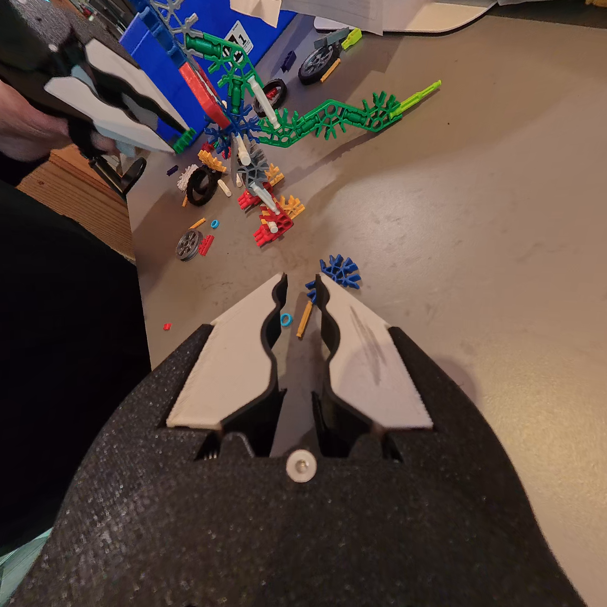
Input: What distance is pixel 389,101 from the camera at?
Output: approximately 18.3 cm
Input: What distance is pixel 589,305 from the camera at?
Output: approximately 10.5 cm
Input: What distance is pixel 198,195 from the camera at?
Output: approximately 31.8 cm
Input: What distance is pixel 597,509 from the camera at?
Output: approximately 8.7 cm
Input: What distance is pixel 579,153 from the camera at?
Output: approximately 12.6 cm
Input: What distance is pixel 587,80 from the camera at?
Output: approximately 13.5 cm
